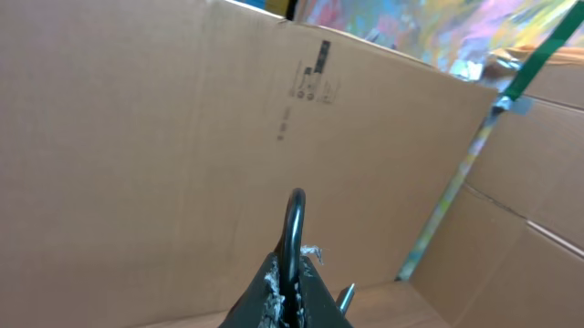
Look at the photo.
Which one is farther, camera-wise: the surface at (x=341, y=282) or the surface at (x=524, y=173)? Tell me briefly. The farther one is the surface at (x=341, y=282).
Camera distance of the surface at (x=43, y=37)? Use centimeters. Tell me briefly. Roughly 42.3 cm from the viewpoint.
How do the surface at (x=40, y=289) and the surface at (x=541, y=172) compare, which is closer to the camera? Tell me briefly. The surface at (x=40, y=289), I think.
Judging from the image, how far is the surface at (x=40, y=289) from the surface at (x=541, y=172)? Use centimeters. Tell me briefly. About 122.8 cm apart.
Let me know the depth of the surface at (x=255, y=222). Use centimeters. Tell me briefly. Approximately 73.4 cm.
